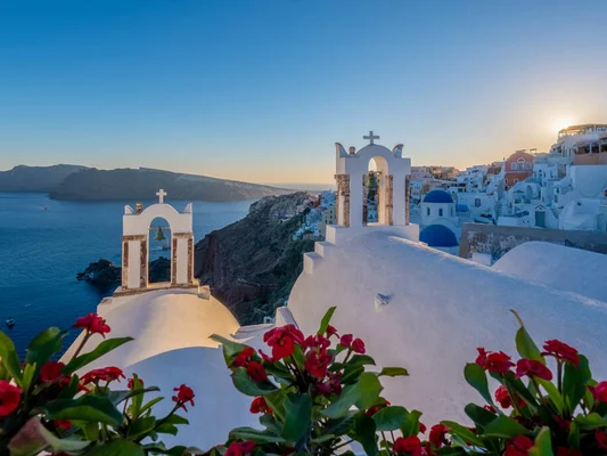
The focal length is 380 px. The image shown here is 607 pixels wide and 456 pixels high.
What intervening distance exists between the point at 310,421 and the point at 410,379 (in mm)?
2419

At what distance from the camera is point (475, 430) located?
1.41 metres

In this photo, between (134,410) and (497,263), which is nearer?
(134,410)

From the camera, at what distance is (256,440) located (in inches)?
50.1

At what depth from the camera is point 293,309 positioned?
21.4ft

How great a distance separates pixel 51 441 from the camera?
827 millimetres

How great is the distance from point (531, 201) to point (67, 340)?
1162 inches

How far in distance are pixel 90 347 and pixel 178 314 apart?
1.33 metres

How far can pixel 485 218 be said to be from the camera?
2822 centimetres

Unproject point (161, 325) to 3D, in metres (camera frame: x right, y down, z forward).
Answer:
(-1.95, 1.33, 5.16)

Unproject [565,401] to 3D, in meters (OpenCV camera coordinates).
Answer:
(0.83, 0.55, 1.21)

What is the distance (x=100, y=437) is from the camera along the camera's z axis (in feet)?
4.03

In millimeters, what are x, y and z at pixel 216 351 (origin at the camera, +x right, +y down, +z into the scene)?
(-1063, 1515, 4631)

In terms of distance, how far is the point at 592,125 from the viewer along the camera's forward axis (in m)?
44.8

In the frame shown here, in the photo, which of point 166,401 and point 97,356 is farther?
point 166,401

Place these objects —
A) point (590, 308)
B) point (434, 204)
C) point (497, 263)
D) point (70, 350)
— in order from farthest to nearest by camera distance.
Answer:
point (434, 204)
point (497, 263)
point (70, 350)
point (590, 308)

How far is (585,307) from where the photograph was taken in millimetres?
2799

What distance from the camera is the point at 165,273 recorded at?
35.0m

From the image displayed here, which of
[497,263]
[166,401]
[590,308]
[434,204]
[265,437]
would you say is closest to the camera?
[265,437]

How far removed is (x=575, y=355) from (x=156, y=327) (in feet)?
16.0

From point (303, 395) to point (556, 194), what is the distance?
2794 cm

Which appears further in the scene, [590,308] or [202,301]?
[202,301]

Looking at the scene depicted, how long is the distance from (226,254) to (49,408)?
4892cm
